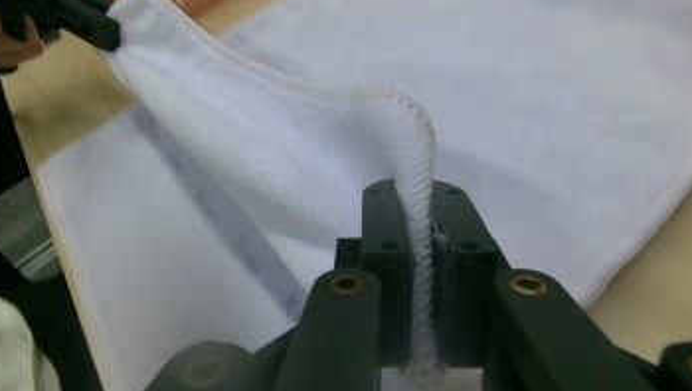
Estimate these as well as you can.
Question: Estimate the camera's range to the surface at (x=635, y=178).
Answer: 18.3 centimetres

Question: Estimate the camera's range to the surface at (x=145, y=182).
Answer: 29.4 centimetres

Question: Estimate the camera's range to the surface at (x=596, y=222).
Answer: 17.6 centimetres

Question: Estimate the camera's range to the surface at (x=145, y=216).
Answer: 27.1 centimetres

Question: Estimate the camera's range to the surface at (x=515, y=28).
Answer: 27.6 centimetres

